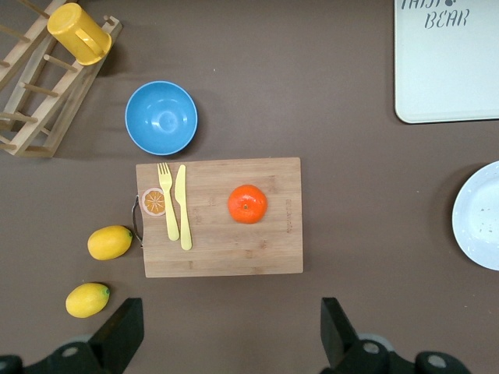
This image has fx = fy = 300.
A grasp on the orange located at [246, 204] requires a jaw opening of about 73 millimeters.
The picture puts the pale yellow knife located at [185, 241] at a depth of 615 millimeters.
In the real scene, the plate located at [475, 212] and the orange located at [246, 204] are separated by 468 millimeters, point to point.
